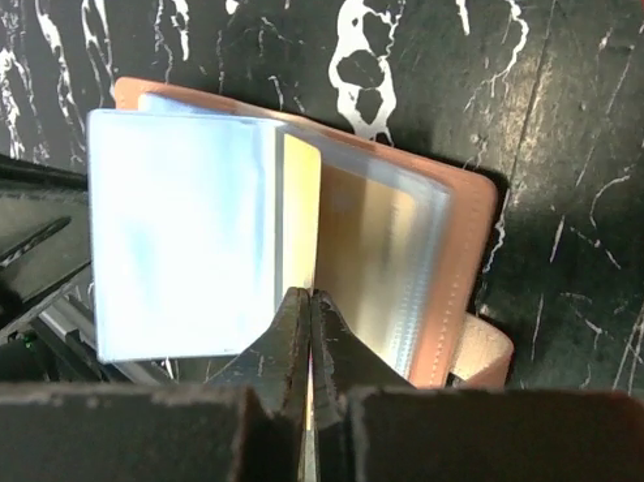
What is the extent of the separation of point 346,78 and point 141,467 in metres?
0.143

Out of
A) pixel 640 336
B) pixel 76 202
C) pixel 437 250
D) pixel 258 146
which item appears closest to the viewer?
pixel 640 336

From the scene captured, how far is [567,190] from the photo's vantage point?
123 millimetres

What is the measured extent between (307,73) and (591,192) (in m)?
0.094

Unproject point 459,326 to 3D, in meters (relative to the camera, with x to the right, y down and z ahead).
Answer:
(0.040, 0.025, 0.150)

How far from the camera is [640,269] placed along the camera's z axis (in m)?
0.117

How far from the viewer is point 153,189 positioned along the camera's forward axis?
0.162m

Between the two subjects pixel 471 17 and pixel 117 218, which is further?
pixel 117 218

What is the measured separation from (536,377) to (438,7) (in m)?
0.103

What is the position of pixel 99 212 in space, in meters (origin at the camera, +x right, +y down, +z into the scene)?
(-0.070, -0.009, 0.160)

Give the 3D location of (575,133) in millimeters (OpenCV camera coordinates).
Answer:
(59, -25, 119)

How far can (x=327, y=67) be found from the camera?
16.1cm

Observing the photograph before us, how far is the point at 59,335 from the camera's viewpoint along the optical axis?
1.273 feet

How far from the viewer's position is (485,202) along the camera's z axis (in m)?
0.135

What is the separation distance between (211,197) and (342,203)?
0.141 ft

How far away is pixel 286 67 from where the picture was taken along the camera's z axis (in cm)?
17.2

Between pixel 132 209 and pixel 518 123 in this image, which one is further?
pixel 132 209

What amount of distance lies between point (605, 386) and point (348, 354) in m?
0.077

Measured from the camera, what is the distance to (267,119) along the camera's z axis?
0.589ft

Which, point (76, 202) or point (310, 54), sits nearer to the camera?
point (310, 54)

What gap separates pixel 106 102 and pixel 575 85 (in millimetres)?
223

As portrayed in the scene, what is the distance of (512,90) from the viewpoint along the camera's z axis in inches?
4.95

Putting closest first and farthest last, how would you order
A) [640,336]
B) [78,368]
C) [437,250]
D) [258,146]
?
1. [640,336]
2. [437,250]
3. [258,146]
4. [78,368]
